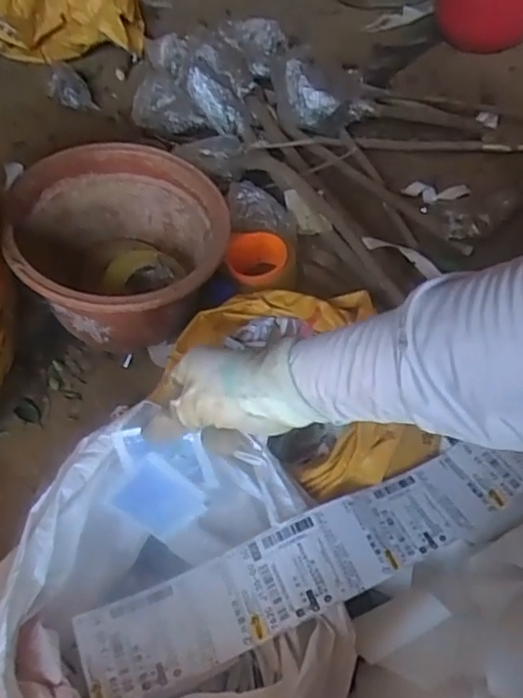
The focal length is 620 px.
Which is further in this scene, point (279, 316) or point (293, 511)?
point (279, 316)

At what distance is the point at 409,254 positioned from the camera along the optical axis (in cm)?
84.5

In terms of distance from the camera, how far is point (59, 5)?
1326 mm

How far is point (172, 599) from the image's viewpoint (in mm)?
512

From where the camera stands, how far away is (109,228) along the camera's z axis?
0.870 meters

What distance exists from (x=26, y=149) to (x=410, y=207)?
0.734m

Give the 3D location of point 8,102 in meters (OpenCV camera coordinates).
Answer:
(-0.528, -0.515, 1.289)

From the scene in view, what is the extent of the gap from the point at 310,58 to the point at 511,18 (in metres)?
0.444

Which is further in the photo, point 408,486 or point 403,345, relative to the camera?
point 408,486

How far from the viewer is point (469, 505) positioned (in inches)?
23.00

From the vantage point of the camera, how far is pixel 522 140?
3.022 ft

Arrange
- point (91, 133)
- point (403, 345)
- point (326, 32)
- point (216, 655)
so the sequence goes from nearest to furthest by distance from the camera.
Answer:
point (403, 345) → point (216, 655) → point (91, 133) → point (326, 32)

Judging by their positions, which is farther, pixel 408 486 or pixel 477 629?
pixel 408 486

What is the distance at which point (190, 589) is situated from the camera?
0.514 meters

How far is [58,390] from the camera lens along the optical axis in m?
0.784

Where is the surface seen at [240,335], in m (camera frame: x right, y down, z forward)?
(-0.025, -0.016, 0.749)

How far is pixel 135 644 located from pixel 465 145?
834mm

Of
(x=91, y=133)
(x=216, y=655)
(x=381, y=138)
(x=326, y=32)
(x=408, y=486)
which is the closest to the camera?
(x=216, y=655)

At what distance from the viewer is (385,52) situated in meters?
1.175

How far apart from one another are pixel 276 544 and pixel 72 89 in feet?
3.234

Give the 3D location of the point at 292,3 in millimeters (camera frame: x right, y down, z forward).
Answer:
(72, -801, 1439)

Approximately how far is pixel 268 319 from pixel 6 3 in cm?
101.9

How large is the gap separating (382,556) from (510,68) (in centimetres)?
95.4
